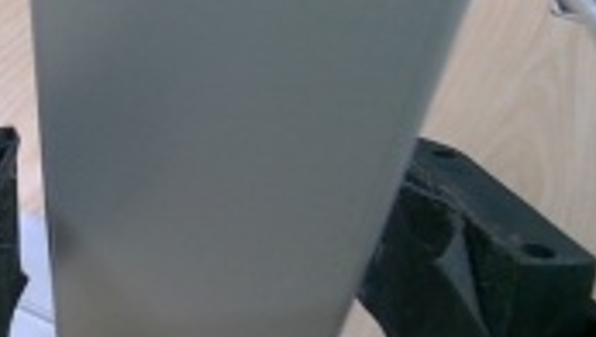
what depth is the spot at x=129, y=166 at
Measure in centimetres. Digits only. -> 7.9
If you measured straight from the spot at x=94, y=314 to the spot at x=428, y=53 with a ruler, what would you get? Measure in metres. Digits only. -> 0.057
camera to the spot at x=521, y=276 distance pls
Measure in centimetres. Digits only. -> 7.9
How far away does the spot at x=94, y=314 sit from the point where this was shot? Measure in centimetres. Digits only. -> 10.0
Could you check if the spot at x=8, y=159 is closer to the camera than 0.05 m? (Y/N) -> N
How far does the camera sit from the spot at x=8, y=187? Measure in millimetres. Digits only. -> 94
